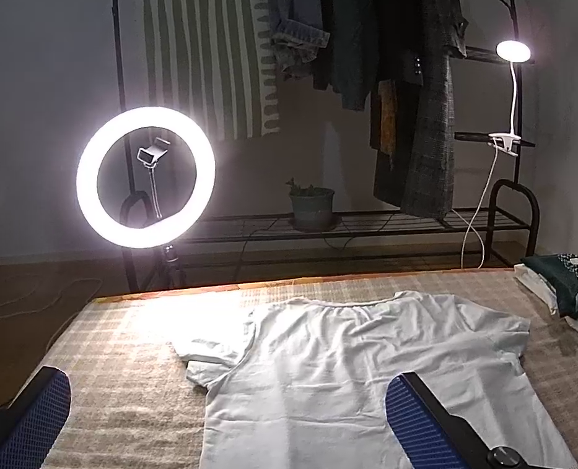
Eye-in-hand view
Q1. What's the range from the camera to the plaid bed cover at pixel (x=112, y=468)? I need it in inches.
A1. 12.0 in

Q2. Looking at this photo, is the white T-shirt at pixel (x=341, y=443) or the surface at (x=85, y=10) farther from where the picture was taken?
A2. the surface at (x=85, y=10)

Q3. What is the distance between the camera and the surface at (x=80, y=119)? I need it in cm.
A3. 137.2 cm

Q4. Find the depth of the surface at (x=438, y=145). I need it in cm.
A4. 97.8 cm

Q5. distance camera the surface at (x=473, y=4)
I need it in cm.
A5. 136.4 cm

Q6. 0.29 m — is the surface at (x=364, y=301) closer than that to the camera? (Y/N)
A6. N

